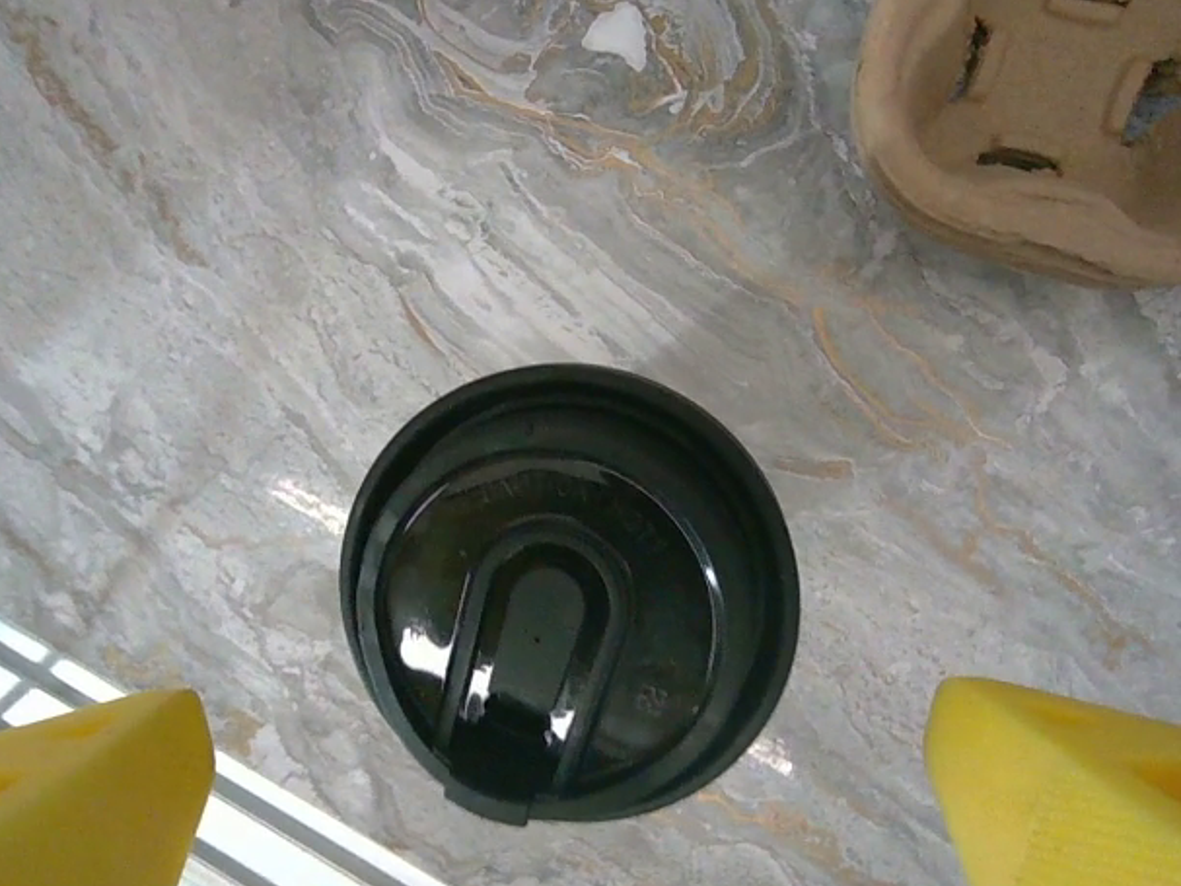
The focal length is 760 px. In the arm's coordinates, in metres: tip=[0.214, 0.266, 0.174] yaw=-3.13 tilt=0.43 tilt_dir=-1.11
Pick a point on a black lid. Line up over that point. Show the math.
Black lid: pixel (572, 592)
Going straight down, the gripper lands at: (608, 633)
Offset right in the picture ≈ -0.006 m
Offset up in the picture ≈ 0.006 m
Picture right, in the arm's axes = (cos(yaw), sin(yaw)) = (cos(-3.13), sin(-3.13)) = (-1.000, -0.012)
Picture up, in the arm's axes = (-sin(yaw), cos(yaw)) = (0.012, -1.000)
Move = offset right × picture right + offset up × picture up = -0.006 × (-1.000, -0.012) + 0.006 × (0.012, -1.000) = (0.006, -0.006) m
Target = tip + move = (0.214, 0.266) + (0.006, -0.006) = (0.220, 0.260) m
Distance to move = √(0.006² + (-0.006)²) = 0.008 m
Lined up before moving (within 0.02 m)? 0.008 < 0.02, so yes
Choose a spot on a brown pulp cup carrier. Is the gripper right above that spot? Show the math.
Brown pulp cup carrier: pixel (1018, 96)
Going straight down, the gripper lands at: (608, 633)
Offset right in the picture ≈ 0.100 m
Offset up in the picture ≈ 0.119 m
Picture right, in the arm's axes = (cos(yaw), sin(yaw)) = (cos(-3.13), sin(-3.13)) = (-1.000, -0.012)
Picture up, in the arm's axes = (-sin(yaw), cos(yaw)) = (0.012, -1.000)
Move = offset right × picture right + offset up × picture up = 0.100 × (-1.000, -0.012) + 0.119 × (0.012, -1.000) = (-0.099, -0.120) m
Target = tip + move = (0.214, 0.266) + (-0.099, -0.120) = (0.115, 0.146) m
Distance to move = √((-0.099)² + (-0.120)²) = 0.156 m
Lined up (within 0.02 m)? 0.156 ≥ 0.02, so no
